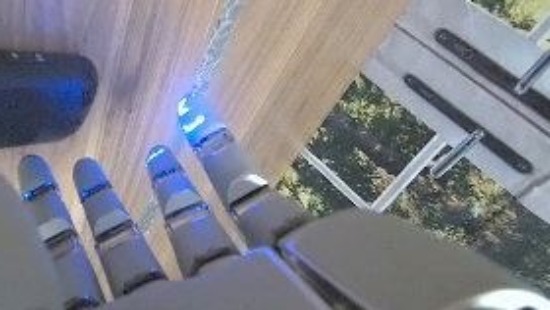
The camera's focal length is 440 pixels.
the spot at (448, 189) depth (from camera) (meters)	0.499
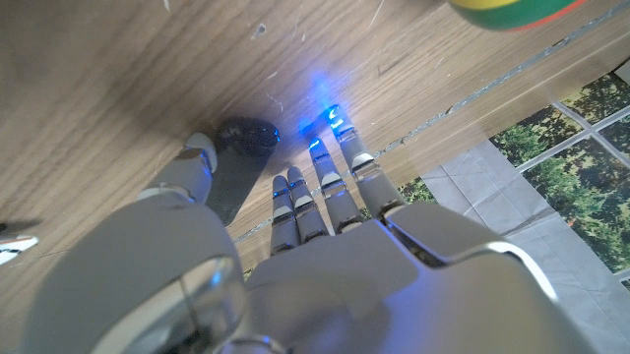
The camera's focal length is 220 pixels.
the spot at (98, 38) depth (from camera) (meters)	0.079
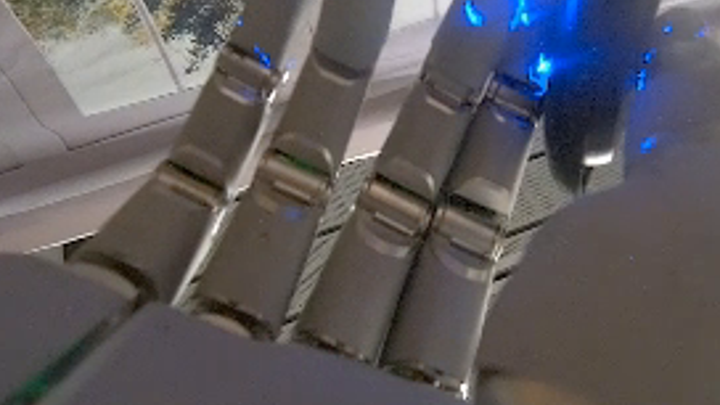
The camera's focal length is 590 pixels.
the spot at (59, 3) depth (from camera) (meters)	0.637
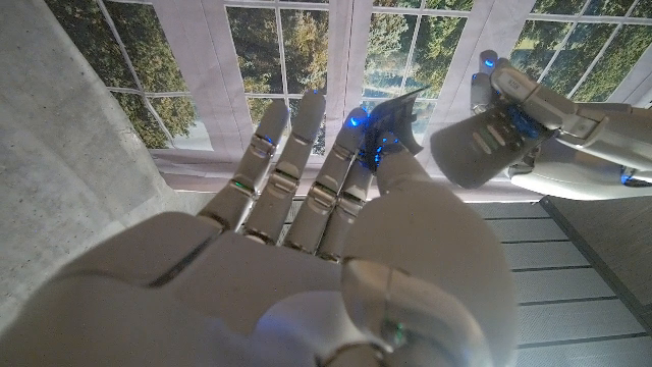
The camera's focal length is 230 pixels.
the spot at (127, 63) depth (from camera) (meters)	0.576
